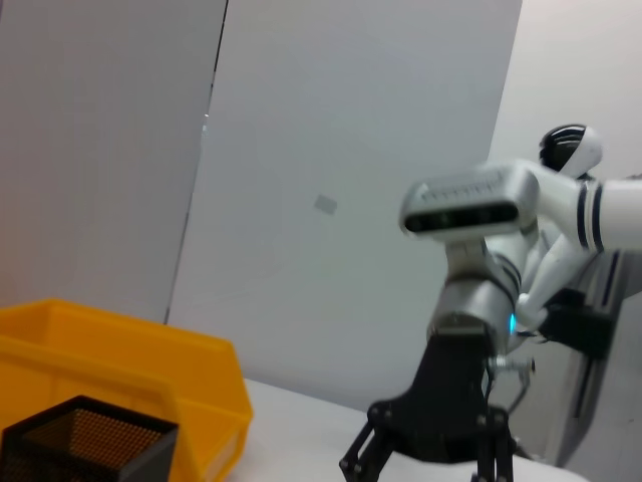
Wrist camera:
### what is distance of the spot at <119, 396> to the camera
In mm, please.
432 mm

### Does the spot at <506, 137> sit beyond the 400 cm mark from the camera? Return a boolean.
false

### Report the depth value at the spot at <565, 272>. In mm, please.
1800 mm

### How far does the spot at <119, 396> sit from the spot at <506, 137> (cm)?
217.5 cm

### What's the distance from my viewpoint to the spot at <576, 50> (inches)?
90.4 in

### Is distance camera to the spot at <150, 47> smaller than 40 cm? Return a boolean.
false

